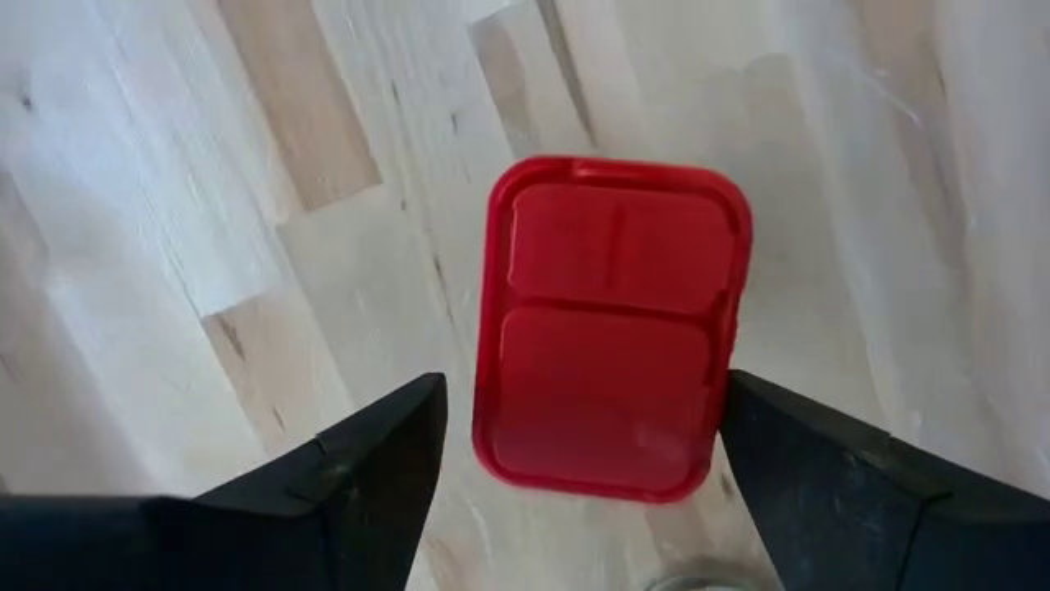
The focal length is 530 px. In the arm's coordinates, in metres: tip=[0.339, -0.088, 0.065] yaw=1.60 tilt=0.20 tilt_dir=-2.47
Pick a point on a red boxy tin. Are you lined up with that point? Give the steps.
Red boxy tin: at (611, 325)
Going straight down, the gripper lands at: (577, 392)
Error right in the picture ≈ 0.005 m
Error up in the picture ≈ 0.017 m
Picture right, in the arm's axes = (cos(yaw), sin(yaw)) = (cos(1.60), sin(1.60)) = (-0.029, 1.000)
Picture up, in the arm's axes = (-sin(yaw), cos(yaw)) = (-1.000, -0.029)
Move = error right × picture right + error up × picture up = 0.005 × (-0.029, 1.000) + 0.017 × (-1.000, -0.029) = (-0.017, 0.005) m
Goal = tip + move = (0.339, -0.088) + (-0.017, 0.005) = (0.322, -0.083) m
Distance to move = √((-0.017)² + 0.005²) = 0.018 m
Lined up (within 0.02 m)? 0.018 < 0.02, so yes
